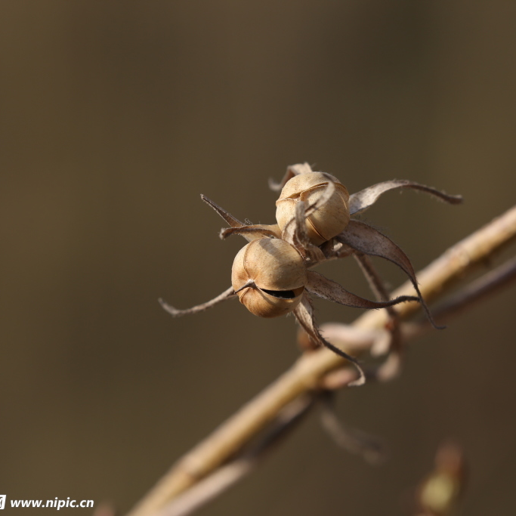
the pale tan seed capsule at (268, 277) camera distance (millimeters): 82
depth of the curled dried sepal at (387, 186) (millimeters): 90
